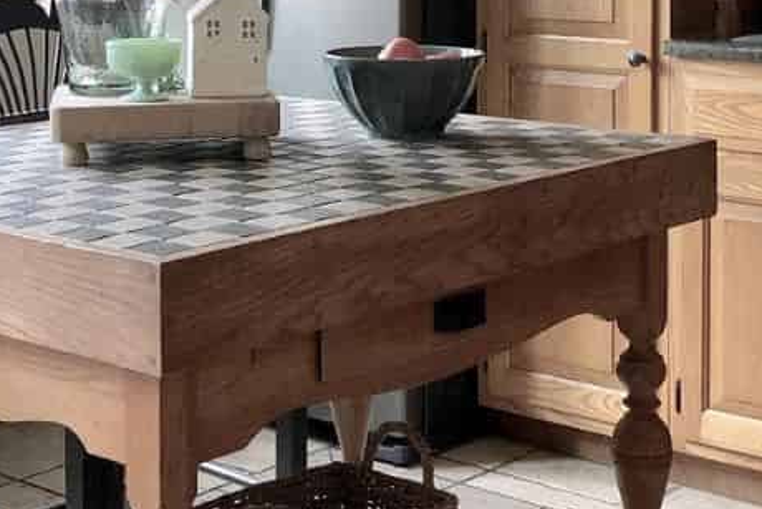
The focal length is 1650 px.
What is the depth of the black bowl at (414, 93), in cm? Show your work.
Edge pixels: (326, 62), (484, 60)
True size: about 20.3 cm
Size in the image = sqrt((484 - 326)^2 + (62 - 60)^2) = 158 px
Distance from the camera = focal length * true size / size in the image = 1650 * 20.3 / 158 = 212.0 cm
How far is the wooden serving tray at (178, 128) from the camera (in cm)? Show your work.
Edge pixels: (49, 122), (279, 132)
True size: about 27.5 cm
Size in the image = sqrt((279 - 49)^2 + (132 - 122)^2) = 230 px
Distance from the camera = focal length * true size / size in the image = 1650 * 27.5 / 230 = 197.3 cm
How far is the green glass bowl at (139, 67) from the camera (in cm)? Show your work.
Edge pixels: (107, 63), (180, 63)
True size: about 9.2 cm
Size in the image = 180 - 107 = 73 px
Distance from the camera = focal length * true size / size in the image = 1650 * 9.2 / 73 = 207.9 cm
